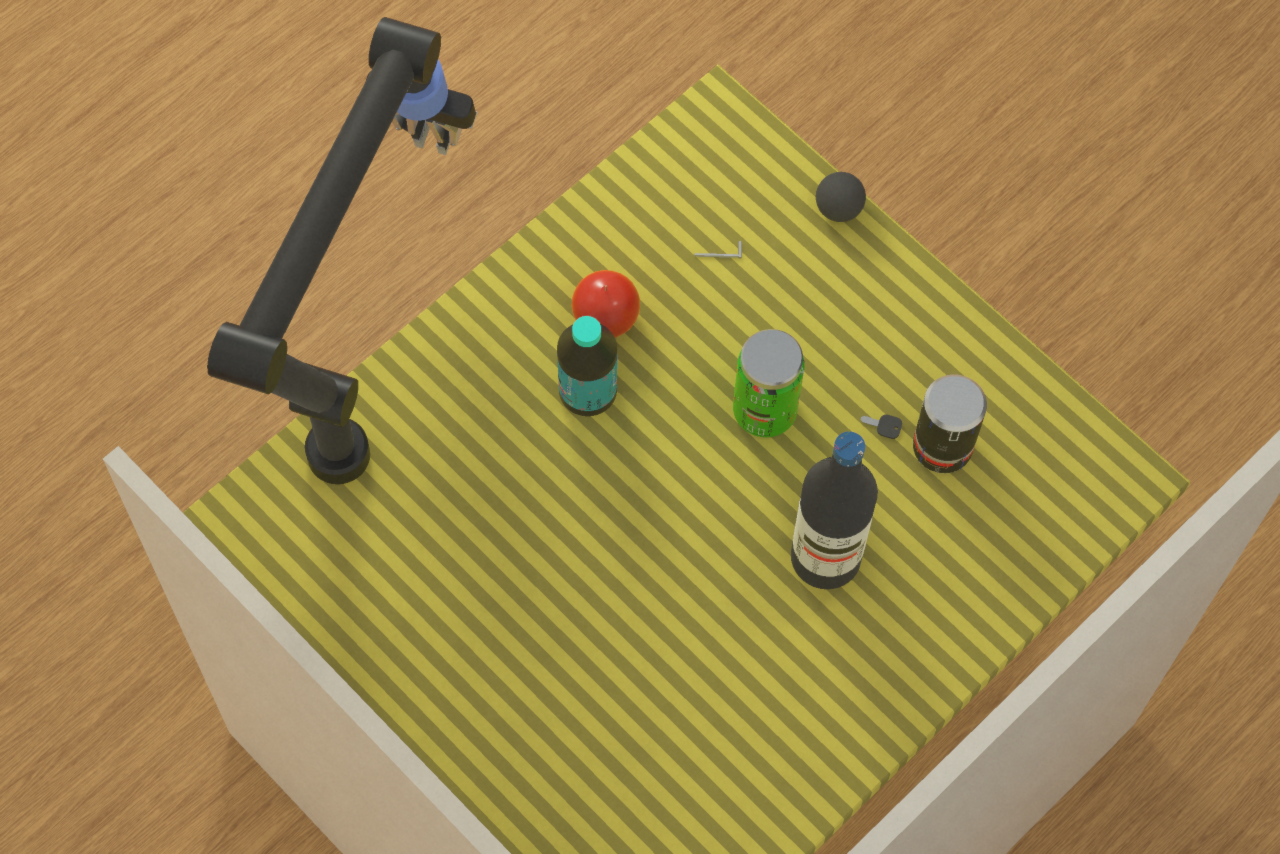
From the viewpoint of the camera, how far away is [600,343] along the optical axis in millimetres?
2727

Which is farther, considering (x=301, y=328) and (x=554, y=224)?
(x=301, y=328)

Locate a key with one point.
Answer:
[885,425]

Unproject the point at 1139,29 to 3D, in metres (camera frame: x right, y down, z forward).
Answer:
(0.751, -0.598, 3.890)

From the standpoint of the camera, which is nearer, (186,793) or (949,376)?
(949,376)

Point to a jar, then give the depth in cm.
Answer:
[768, 383], 270.5 cm

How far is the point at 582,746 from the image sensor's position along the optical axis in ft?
8.821

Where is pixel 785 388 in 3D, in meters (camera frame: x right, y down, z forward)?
(0.153, -0.040, 2.721)

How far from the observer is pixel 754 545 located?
2.780 meters

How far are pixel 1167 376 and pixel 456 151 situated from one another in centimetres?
107.7

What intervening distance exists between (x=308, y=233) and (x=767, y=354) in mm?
557

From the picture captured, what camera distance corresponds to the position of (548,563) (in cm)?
276.9

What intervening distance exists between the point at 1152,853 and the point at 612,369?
1.123m

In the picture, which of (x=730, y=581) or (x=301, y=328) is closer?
(x=730, y=581)

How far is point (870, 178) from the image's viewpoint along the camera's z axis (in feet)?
12.411

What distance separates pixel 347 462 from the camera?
277.6cm

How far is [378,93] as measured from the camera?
8.122 ft

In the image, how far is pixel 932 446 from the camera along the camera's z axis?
2.759 metres

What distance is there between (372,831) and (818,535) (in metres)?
0.686
